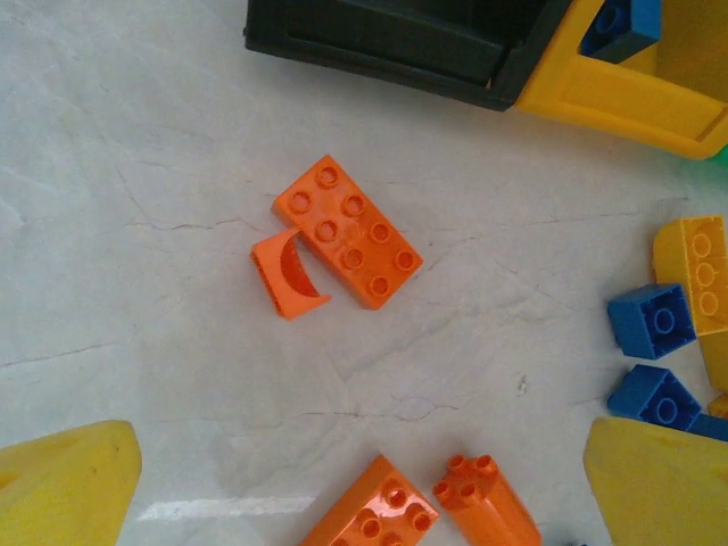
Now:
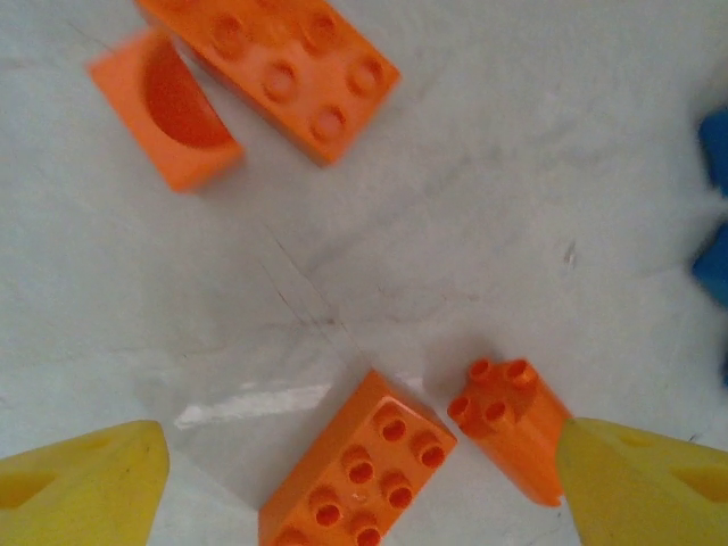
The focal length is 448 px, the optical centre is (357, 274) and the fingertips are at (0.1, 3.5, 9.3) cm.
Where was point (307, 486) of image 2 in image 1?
[329, 540]
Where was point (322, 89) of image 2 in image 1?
[376, 266]
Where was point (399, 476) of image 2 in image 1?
[397, 535]
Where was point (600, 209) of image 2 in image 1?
[542, 354]
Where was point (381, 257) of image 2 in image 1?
[395, 372]
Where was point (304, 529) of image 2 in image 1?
out of view
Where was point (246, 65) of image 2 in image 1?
[334, 248]
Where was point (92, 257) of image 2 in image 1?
[207, 352]
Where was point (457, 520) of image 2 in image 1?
out of view
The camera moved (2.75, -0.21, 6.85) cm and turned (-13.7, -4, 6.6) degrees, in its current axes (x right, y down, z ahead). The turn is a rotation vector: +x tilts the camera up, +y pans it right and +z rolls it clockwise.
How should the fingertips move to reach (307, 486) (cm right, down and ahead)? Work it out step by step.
In image 1: (329, 540)
Lens distortion: small
With the camera's turn undone = (329, 540) rotated by (13.7, 4, -6.6) degrees = (383, 411)
Disparity in x = 383 - 307 = 76 px
Pixels from centre = 383 - 357 = 26 px
Depth = (focal length * move right - pixels from centre * move ahead) / disparity = (448 * 2.75 - 26 * 6.85) / 76 = (1232 - 178.1) / 76 = 1053.9 / 76 = 13.9 cm
Right of the camera = (x - centre x) * depth / focal length = (307 - 357) * 13.9 / 448 = -1.6 cm
Down from the camera = (y - centre y) * depth / focal length = (486 - 274) * 13.9 / 448 = 6.6 cm
From the fingertips = (right, down, depth) - fingertips = (-1.6, 6.6, 13.9) - (0.1, 3.5, 9.3) = (-1.7, 3.1, 4.6) cm
Is that point where the fingertips would close? no
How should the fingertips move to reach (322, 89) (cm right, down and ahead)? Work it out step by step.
In image 1: (376, 266)
Lens distortion: small
With the camera's turn undone = (376, 266) rotated by (13.7, 4, -6.6) degrees = (401, 152)
Disparity in x = 401 - 322 = 79 px
Pixels from centre = 401 - 357 = 44 px
Depth = (focal length * move right - pixels from centre * move ahead) / disparity = (448 * 2.75 - 44 * 6.85) / 79 = (1232 - 301.4) / 79 = 930.6 / 79 = 11.8 cm
Right of the camera = (x - centre x) * depth / focal length = (322 - 357) * 11.8 / 448 = -0.9 cm
Down from the camera = (y - centre y) * depth / focal length = (89 - 274) * 11.8 / 448 = -4.9 cm
From the fingertips = (right, down, depth) - fingertips = (-0.9, -4.9, 11.8) - (0.1, 3.5, 9.3) = (-1.0, -8.4, 2.5) cm
Is that point where the fingertips would close? no
